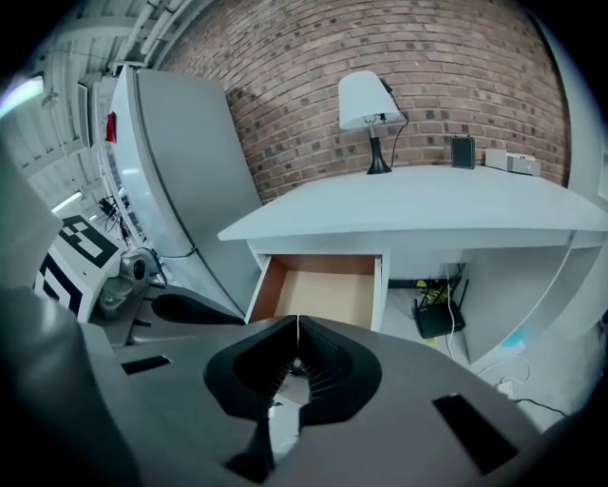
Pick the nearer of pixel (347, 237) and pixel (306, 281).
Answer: pixel (347, 237)
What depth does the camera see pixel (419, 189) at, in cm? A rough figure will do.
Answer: approx. 23 centimetres
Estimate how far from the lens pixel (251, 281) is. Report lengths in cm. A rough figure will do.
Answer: approx. 73 centimetres
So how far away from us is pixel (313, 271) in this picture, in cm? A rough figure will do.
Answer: approx. 43 centimetres
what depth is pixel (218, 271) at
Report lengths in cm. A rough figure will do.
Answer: approx. 56 centimetres
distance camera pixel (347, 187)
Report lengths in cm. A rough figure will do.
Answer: approx. 37 centimetres
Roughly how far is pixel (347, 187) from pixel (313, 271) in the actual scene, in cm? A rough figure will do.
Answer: approx. 26 centimetres
